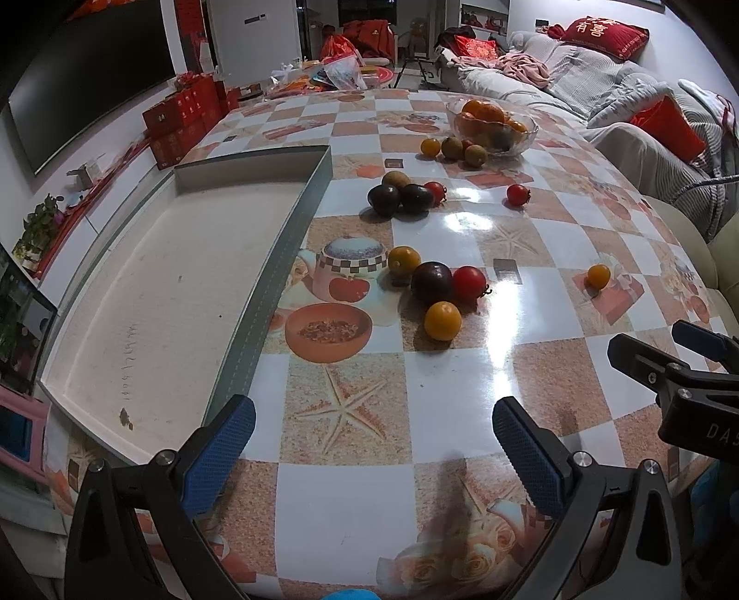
lone yellow fruit (x, y): [598, 276]
estimated 3D distance, point [326, 111] to the empty flat tray at pixel [153, 296]: 422 mm
red tomato (x, y): [469, 283]
camera-to-point [262, 447] distance: 129 mm
dark plum pixel: [431, 282]
far object point [165, 129] vs point [422, 148]: point [165, 129]
